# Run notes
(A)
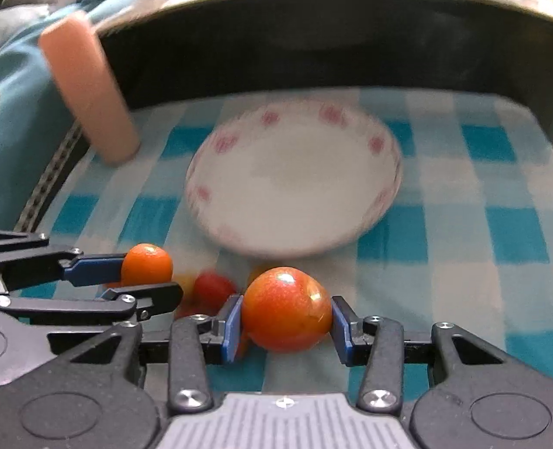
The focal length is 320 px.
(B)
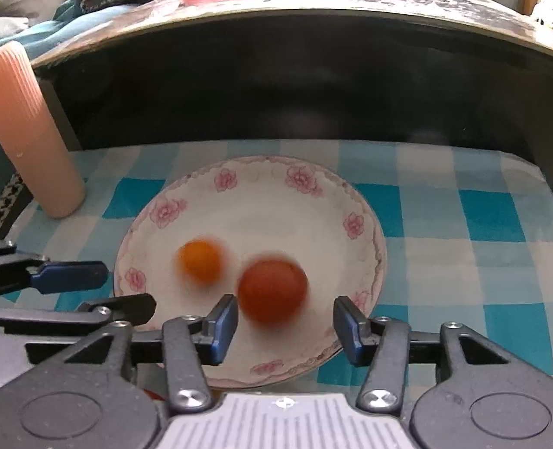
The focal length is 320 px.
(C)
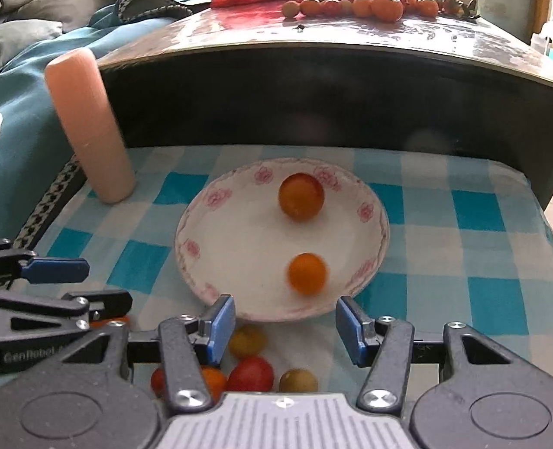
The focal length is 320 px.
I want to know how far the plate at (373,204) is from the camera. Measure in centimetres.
27.5
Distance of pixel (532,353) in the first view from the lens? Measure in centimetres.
15.8
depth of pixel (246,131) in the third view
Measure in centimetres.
38.7
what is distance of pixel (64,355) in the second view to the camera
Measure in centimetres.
6.4
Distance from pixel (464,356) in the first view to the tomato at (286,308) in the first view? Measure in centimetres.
6.8
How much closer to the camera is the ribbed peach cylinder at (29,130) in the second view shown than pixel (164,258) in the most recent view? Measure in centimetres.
8.6
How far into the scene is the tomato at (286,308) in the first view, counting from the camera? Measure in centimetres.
12.0
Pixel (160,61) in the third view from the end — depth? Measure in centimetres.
35.3
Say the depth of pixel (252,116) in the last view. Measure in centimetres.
36.7
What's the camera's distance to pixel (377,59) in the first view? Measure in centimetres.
30.8
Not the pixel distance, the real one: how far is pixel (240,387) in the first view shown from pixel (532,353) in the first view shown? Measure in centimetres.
20.5
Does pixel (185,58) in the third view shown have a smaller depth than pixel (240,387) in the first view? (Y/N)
N.
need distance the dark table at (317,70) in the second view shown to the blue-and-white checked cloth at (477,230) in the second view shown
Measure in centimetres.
18.6
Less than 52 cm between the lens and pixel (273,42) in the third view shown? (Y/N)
Y.
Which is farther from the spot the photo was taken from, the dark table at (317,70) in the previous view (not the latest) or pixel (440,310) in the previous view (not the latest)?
dark table at (317,70) in the previous view (not the latest)
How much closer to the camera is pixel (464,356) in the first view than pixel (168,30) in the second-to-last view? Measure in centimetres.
15.4
